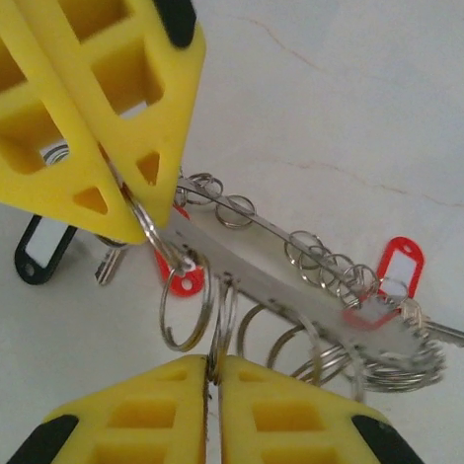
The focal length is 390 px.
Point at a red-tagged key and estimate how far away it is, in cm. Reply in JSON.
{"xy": [403, 258], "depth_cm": 21.9}
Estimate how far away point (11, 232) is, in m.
0.191
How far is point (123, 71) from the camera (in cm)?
6.9
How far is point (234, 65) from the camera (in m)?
0.288
